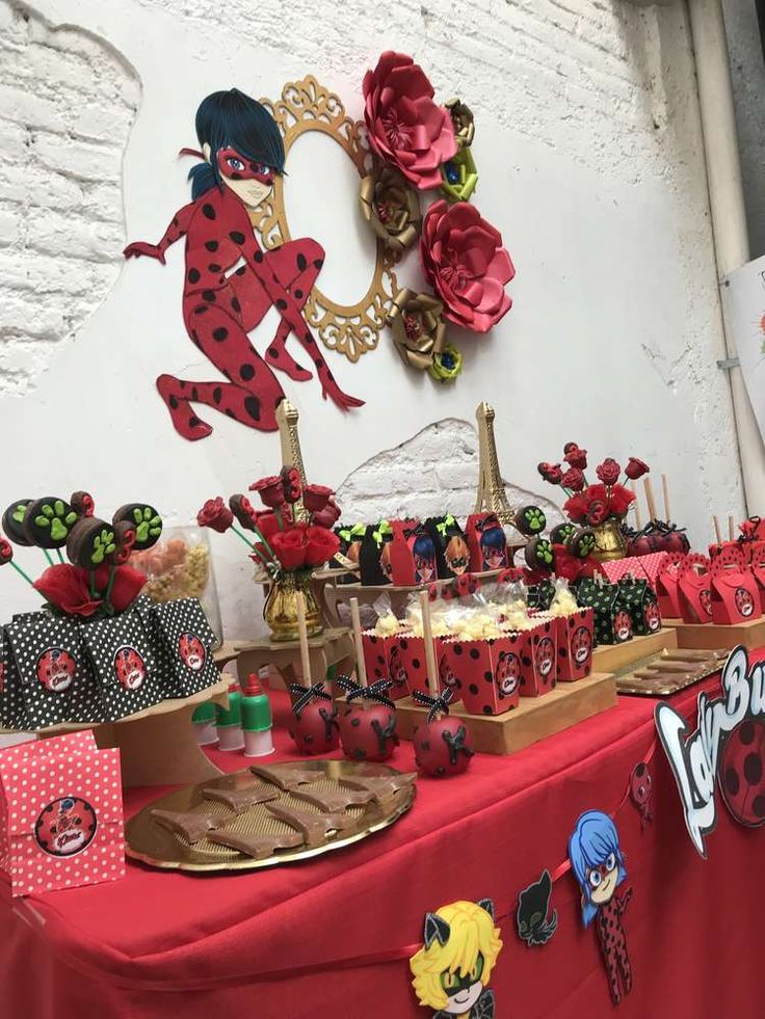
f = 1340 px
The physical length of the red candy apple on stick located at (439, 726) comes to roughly 0.2 m.
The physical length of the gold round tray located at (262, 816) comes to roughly 0.3 m.
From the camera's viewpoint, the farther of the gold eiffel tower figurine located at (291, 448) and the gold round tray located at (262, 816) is the gold eiffel tower figurine.
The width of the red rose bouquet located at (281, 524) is 0.2 m.
